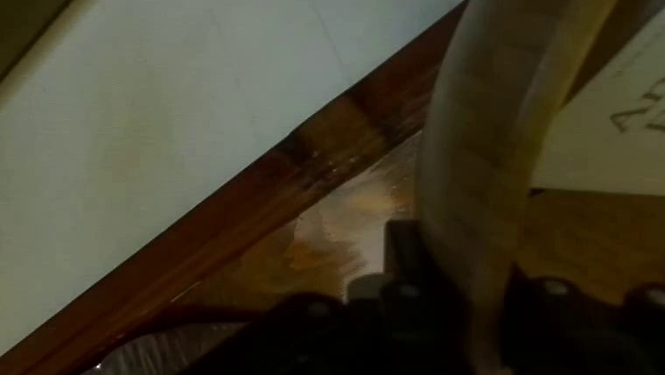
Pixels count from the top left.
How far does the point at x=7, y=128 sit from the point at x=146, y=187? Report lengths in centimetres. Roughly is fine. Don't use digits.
Twenty-five centimetres.
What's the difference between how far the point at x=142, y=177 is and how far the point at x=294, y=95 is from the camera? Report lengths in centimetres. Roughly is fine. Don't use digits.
Eight centimetres.
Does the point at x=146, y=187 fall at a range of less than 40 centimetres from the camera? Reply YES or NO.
NO.
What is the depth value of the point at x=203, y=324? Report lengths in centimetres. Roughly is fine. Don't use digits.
Forty-three centimetres.
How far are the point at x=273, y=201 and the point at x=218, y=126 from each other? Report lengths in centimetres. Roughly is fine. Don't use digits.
Sixteen centimetres.
